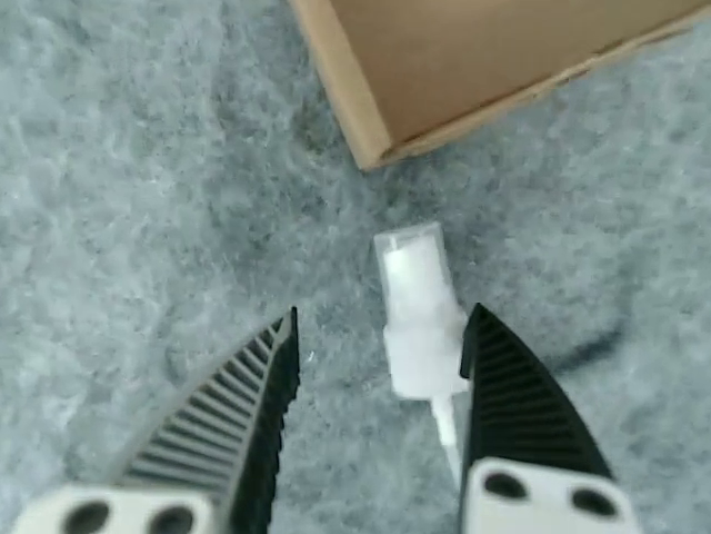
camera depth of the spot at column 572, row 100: 122 mm
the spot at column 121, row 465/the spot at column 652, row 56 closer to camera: the spot at column 121, row 465
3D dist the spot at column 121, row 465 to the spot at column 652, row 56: 141 mm
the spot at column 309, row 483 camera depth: 143 mm
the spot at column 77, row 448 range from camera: 141 mm
